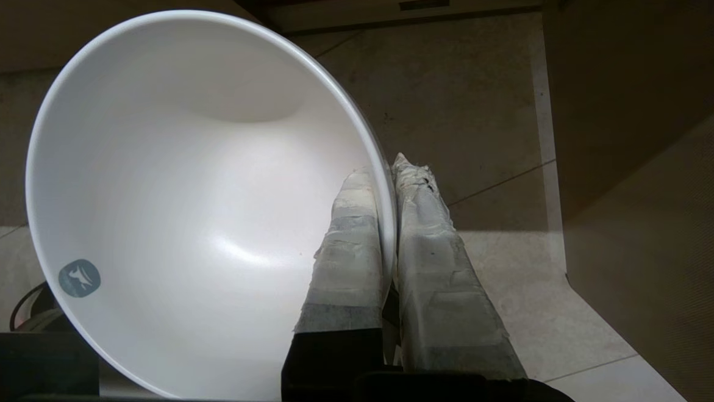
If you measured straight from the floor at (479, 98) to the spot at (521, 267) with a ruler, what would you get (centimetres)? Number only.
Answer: 28.8
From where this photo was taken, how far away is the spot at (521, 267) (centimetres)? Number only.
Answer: 65.6
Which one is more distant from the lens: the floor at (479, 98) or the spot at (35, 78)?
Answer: spot at (35, 78)
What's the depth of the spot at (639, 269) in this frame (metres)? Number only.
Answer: 0.364
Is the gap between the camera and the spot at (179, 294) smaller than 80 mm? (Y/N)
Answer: N
